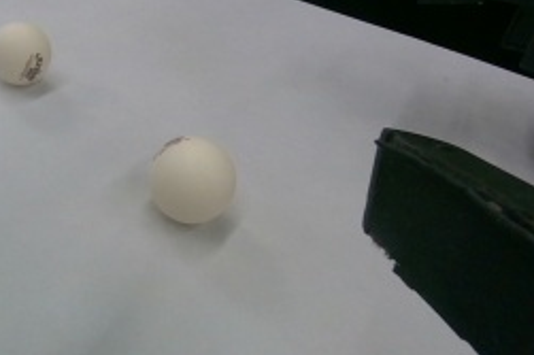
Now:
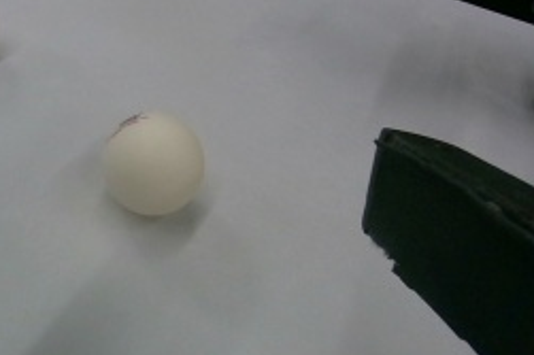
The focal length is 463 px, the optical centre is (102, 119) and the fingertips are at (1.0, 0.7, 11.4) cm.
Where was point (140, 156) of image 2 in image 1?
[181, 171]
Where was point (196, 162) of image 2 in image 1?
[230, 179]
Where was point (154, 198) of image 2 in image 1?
[191, 208]
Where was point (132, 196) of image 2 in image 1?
[173, 205]
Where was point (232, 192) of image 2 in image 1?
[260, 209]
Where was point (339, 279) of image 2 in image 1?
[357, 286]
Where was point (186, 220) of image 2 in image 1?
[219, 229]
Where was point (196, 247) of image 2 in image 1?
[227, 253]
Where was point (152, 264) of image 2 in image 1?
[187, 266]
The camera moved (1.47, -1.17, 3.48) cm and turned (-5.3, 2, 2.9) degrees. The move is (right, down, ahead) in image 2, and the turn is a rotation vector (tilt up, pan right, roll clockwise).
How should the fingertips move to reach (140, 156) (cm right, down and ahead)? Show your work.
Match in image 1: (181, 171)
Lens distortion: small
Without the rotation = (181, 171) rotated by (5.3, -2, -2.9) degrees = (165, 124)
Parallax in y = 124 − 156 = -32 px
Pixels from centre = 124 − 119 = 5 px
Depth = (focal length × move down − pixels from centre × move ahead) / parallax = (463 × (-1.17) − 5 × 3.48) / (-32) = (-541.71 − 17.4) / (-32) = -559.11 / (-32) = 17.5 cm
Right of the camera = (x − centre x) × depth / focal length = (140 − 102) × 17.5 / 463 = 1.4 cm
Down from the camera = (y − centre y) × depth / focal length = (156 − 119) × 17.5 / 463 = 1.4 cm
From the fingertips = (right, down, depth) − fingertips = (1.4, 1.4, 17.5) − (1.0, 0.7, 11.4) = (0.4, 0.7, 6.1) cm
Between the fingers? no
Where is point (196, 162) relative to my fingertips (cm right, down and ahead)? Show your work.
Match in image 1: (230, 179)
Lens distortion: small
Without the rotation = (230, 179) rotated by (5.3, -2, -2.9) degrees = (214, 129)
Parallax in y = 129 − 162 = -33 px
Pixels from centre = 129 − 119 = 10 px
Depth = (focal length × move down − pixels from centre × move ahead) / parallax = (463 × (-1.17) − 10 × 3.48) / (-33) = (-541.71 − 34.8) / (-33) = -576.51 / (-33) = 17.5 cm
Right of the camera = (x − centre x) × depth / focal length = (196 − 102) × 17.5 / 463 = 3.6 cm
Down from the camera = (y − centre y) × depth / focal length = (162 − 119) × 17.5 / 463 = 1.6 cm
From the fingertips = (right, down, depth) − fingertips = (3.6, 1.6, 17.5) − (1.0, 0.7, 11.4) = (2.6, 0.9, 6.1) cm
Between the fingers? no
